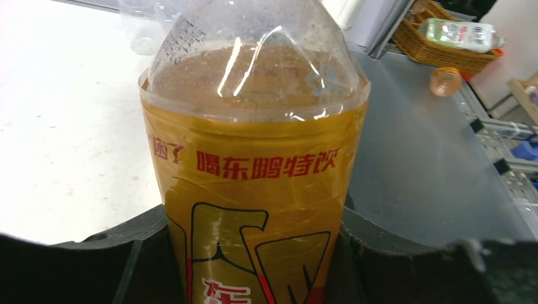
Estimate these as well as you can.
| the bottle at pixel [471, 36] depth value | 729 mm. |
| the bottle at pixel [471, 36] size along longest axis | 232 mm. |
